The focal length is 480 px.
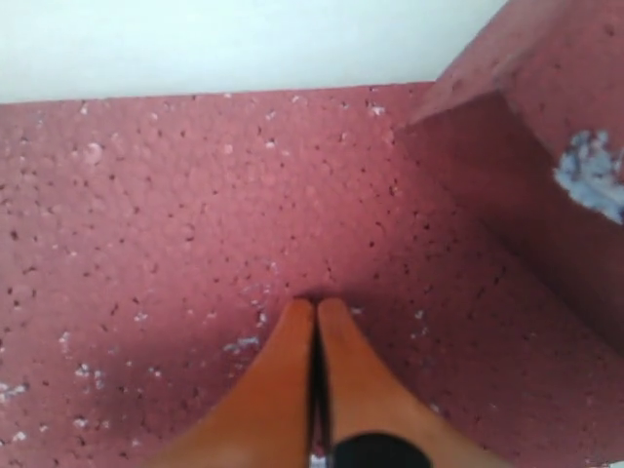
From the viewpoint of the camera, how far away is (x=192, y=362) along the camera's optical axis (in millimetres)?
117

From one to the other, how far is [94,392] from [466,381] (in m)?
0.092

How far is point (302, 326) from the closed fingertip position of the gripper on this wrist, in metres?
0.021

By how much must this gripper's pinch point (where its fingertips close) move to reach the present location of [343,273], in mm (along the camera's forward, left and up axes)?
(1, -7, 16)

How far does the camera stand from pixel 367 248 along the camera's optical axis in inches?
4.78

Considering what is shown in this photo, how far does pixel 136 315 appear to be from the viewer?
0.116 meters

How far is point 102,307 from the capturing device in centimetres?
11.5

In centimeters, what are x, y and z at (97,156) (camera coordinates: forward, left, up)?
(11.5, 5.1, 1.3)

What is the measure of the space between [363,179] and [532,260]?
4.5cm

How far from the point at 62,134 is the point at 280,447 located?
0.090m

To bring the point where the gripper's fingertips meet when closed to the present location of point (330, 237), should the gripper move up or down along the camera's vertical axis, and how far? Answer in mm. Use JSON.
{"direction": "up", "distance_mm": 26}

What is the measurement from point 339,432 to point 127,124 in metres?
0.086

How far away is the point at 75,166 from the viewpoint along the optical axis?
0.377 ft

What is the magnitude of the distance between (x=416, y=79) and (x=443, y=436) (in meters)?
0.087

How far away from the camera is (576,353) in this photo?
0.127 metres

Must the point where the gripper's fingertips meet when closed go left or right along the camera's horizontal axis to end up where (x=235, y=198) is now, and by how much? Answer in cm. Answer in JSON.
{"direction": "left", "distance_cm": 2.0}

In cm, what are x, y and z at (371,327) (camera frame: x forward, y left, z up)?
(12.1, -1.5, -2.9)

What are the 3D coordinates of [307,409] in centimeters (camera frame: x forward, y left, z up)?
(8.5, 0.1, -3.5)

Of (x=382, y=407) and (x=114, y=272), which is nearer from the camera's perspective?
(x=382, y=407)

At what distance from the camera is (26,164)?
114 millimetres

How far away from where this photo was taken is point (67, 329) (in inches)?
4.49

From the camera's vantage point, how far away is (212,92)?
0.118 meters

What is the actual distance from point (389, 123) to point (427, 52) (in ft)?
0.066
